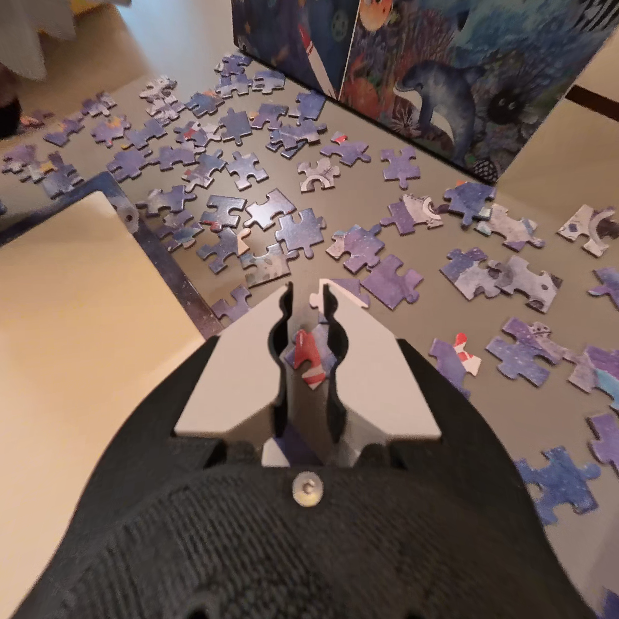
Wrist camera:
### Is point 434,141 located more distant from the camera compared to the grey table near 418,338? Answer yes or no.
yes

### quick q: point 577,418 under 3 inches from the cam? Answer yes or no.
no

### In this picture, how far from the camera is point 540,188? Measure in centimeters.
Looks like 18.6 centimeters.

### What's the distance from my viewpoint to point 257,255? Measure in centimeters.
About 18.8 centimeters from the camera.

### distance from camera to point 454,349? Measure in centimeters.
About 15.2 centimeters.

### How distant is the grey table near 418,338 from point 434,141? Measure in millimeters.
Just about 155 millimeters.

